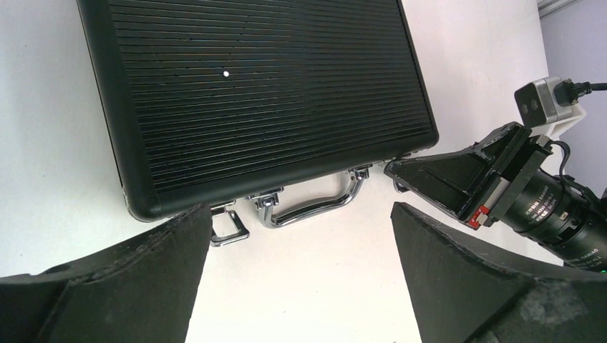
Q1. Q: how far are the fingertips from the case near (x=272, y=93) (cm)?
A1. 12.1 centimeters

